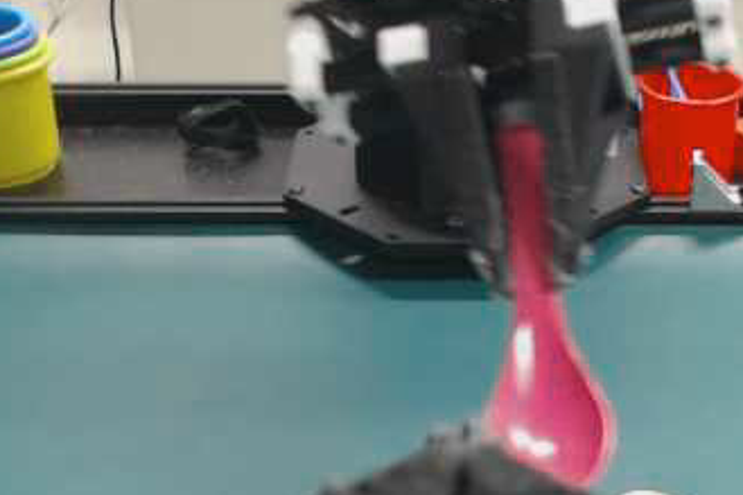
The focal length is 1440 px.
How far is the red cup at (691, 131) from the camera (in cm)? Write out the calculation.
Real span ≈ 5.6 cm
Endpoints: (639, 133), (734, 130)
Apparent span = √((734 − 639)² + (133 − 130)²) = 95 px
Distance from the camera = focal length × real span / apparent span = 1440 × 5.6 / 95 = 84.9 cm
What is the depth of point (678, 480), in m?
0.639
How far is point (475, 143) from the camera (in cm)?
38.0
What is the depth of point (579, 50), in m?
0.376
